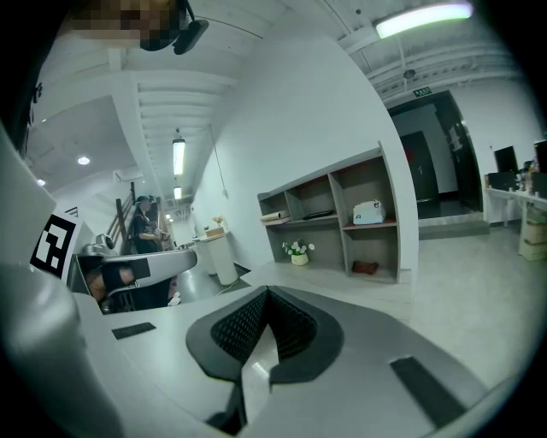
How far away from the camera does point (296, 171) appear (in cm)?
81.3

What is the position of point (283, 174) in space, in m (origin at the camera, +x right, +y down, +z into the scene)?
(0.081, -0.339, 0.898)

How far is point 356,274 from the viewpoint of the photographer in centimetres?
56.9

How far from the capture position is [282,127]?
78.6cm

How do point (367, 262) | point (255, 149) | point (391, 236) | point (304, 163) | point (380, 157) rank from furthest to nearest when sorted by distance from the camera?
point (255, 149), point (304, 163), point (367, 262), point (391, 236), point (380, 157)

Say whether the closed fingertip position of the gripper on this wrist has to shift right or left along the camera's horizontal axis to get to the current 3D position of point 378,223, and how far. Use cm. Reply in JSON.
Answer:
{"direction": "right", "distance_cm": 43.9}

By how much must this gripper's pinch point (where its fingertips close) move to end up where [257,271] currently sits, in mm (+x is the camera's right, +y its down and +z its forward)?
(-104, 338, 843)

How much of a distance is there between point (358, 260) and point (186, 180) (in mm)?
4205

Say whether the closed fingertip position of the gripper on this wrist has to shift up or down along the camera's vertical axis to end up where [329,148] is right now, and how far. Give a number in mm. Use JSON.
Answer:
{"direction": "up", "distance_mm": 445}

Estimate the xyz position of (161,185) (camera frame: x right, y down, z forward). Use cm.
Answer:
(-296.8, -96.3, 278.0)

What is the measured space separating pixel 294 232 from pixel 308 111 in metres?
0.815

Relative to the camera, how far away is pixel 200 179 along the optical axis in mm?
2606

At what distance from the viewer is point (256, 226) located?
1339 mm

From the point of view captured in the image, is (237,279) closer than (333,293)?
No

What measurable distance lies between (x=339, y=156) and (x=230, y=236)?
1.828 metres

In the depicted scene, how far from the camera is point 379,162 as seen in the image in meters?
0.436

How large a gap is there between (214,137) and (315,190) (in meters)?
1.756

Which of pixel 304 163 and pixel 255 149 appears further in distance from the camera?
pixel 255 149

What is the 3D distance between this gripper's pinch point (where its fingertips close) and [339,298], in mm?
533

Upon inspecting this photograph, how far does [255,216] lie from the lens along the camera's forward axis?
1.304 metres

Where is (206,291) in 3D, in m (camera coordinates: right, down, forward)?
(-0.917, 0.982, 1.553)

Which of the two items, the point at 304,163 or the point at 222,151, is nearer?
the point at 304,163

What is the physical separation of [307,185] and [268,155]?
0.439 metres

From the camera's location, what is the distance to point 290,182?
2.787 ft

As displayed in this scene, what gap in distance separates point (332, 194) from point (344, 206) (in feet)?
0.352

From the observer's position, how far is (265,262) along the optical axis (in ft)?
4.537

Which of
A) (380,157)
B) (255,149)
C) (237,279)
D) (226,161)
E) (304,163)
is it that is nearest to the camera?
(380,157)
